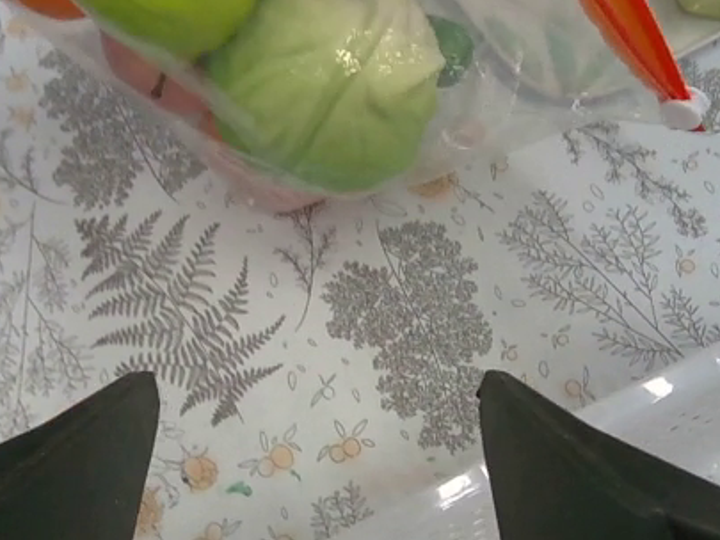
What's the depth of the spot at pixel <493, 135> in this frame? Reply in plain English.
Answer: Looking through the camera, the spot at pixel <493, 135> is about 16.9 inches away.
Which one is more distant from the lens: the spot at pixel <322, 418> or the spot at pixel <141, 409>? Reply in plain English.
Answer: As for the spot at pixel <322, 418> and the spot at pixel <141, 409>, the farther away is the spot at pixel <322, 418>.
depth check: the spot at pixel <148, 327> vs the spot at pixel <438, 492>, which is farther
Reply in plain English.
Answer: Of the spot at pixel <148, 327> and the spot at pixel <438, 492>, the more remote from the camera is the spot at pixel <148, 327>.
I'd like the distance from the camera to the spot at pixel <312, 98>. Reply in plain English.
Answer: The range from the camera to the spot at pixel <312, 98> is 10.6 inches.
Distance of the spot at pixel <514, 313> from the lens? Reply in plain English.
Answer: The image puts the spot at pixel <514, 313> at a depth of 15.2 inches.
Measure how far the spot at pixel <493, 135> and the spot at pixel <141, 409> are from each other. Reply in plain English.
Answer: The distance separating the spot at pixel <493, 135> and the spot at pixel <141, 409> is roughly 13.2 inches.
